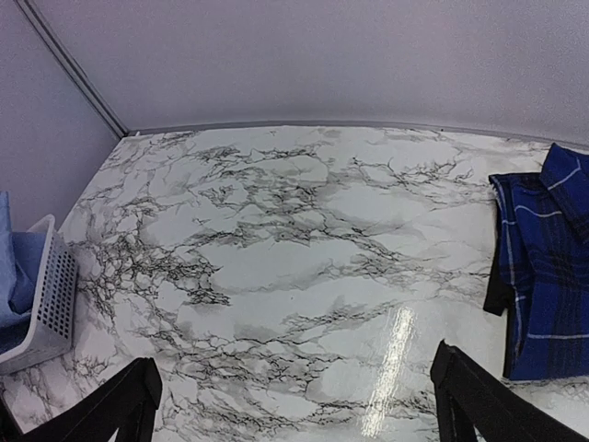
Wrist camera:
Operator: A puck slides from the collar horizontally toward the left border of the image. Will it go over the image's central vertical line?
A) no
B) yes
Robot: B)
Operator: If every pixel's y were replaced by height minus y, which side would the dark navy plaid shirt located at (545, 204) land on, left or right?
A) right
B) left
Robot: A)
